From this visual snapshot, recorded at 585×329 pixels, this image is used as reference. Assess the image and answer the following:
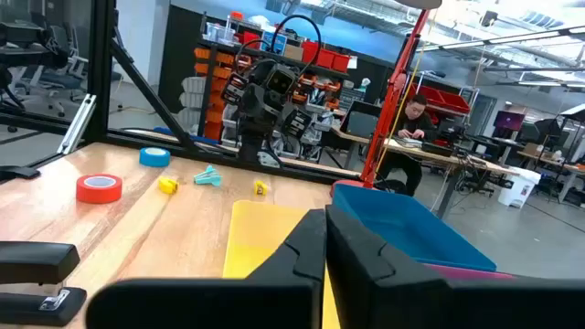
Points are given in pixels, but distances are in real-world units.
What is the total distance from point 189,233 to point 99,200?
0.493ft

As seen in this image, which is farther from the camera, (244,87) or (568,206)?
(568,206)

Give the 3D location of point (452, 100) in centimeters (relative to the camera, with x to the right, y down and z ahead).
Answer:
(230.5, -94.7, 428.8)

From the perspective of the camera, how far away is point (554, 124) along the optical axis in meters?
4.38

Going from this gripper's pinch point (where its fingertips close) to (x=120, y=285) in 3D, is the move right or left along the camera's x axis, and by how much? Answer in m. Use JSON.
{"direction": "left", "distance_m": 0.031}

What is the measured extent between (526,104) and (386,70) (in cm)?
246.5

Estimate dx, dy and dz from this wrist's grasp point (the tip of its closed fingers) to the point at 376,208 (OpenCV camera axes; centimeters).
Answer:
(16.0, 7.1, 50.6)

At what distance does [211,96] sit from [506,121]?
4500 millimetres

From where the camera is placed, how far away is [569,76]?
4.54m

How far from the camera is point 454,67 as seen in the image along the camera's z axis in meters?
4.84

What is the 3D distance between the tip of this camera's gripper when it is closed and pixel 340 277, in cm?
3.1

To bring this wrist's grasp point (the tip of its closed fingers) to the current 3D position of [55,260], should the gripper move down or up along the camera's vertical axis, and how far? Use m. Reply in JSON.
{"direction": "down", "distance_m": 0.060}

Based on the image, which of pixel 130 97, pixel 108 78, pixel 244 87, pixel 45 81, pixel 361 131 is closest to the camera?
pixel 244 87

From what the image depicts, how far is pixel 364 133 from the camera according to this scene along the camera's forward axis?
2364 mm

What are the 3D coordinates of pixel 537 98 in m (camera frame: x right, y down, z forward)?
(3.927, -1.094, 4.729)

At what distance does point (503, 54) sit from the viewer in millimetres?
4600

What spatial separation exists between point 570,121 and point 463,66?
5.639 feet

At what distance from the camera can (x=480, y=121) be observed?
4.88 m

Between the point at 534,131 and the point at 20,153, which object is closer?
the point at 20,153

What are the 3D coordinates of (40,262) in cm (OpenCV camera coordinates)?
(-20.5, 7.8, 23.7)

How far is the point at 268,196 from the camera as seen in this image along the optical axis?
2.056ft

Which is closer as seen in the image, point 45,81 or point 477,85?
point 45,81

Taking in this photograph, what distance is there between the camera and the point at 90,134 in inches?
26.73

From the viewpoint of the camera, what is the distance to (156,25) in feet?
13.47

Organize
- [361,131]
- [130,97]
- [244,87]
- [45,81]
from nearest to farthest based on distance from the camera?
[244,87] < [361,131] < [45,81] < [130,97]

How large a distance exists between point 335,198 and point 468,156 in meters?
2.64

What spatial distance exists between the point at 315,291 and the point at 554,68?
6.10 m
